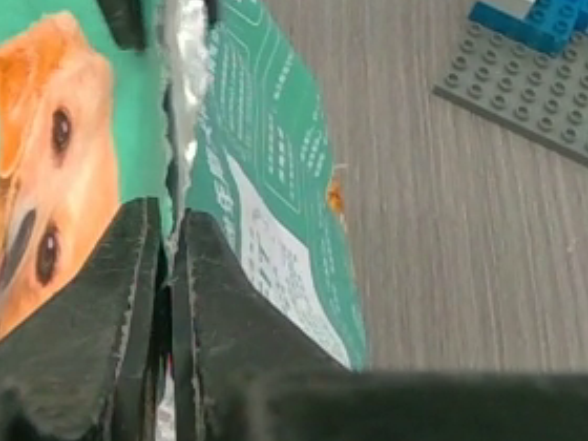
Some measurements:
In this image, the depth of the point at (389,15) is roughly sixty-three centimetres.
The range from the camera to the point at (412,87) is sixty centimetres.
Measured in 3D, the distance from the point at (526,173) to the point at (429,70) is nine centimetres.
Of the two, the point at (383,267) and the point at (124,206), the farther is the point at (383,267).
From the viewpoint of this photo, the point at (429,70) is sixty-one centimetres away.
The camera is separated from the point at (526,173) by fifty-nine centimetres.
